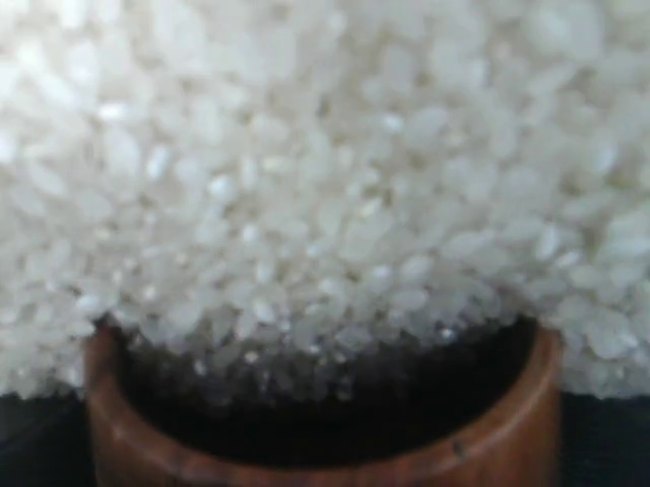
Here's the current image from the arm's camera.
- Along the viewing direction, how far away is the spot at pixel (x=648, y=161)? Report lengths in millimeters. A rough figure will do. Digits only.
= 47
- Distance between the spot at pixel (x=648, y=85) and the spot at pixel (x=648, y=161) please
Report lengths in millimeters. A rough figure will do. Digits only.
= 7
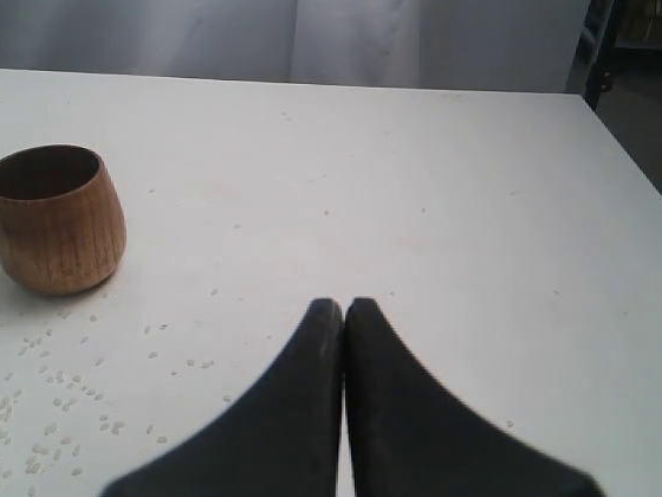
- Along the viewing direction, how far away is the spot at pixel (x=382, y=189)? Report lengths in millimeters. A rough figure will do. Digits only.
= 487
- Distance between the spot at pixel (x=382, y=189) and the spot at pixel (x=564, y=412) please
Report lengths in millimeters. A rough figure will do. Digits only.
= 230
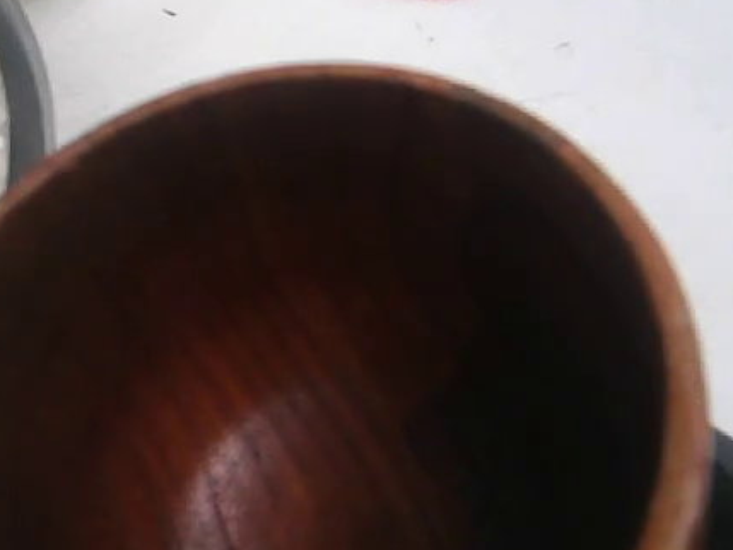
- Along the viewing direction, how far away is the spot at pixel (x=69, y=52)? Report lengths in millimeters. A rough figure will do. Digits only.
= 206
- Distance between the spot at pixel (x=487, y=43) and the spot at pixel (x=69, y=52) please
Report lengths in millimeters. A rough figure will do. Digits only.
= 102
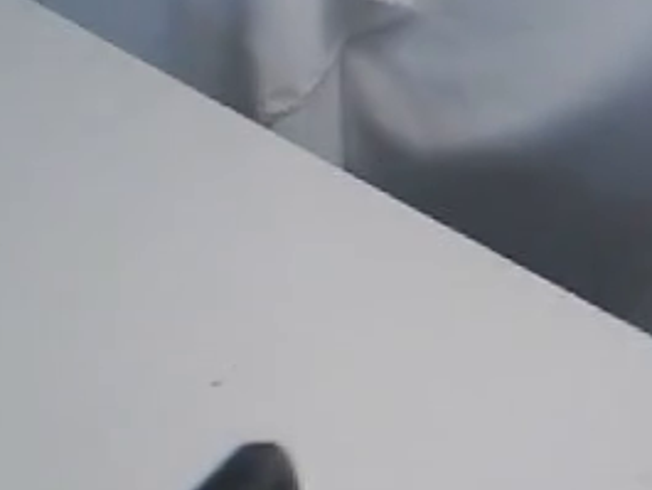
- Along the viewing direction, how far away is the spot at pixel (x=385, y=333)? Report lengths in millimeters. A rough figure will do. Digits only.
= 573
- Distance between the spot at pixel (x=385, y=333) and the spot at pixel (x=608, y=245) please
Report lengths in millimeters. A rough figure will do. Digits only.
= 322
